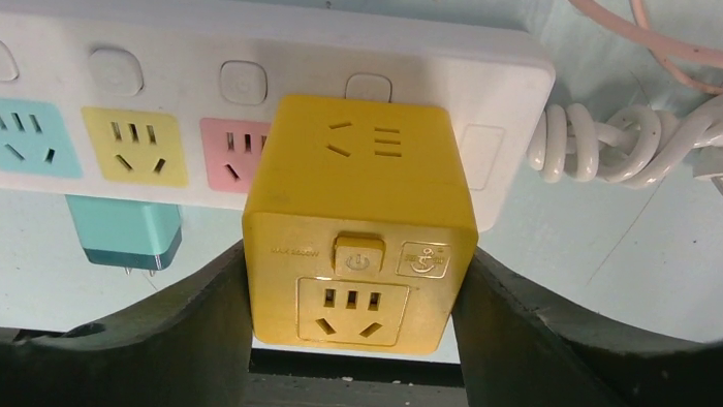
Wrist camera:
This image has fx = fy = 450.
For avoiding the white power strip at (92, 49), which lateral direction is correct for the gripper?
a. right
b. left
a

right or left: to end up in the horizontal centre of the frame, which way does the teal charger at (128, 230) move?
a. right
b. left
a

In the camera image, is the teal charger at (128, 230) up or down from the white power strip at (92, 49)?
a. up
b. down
b

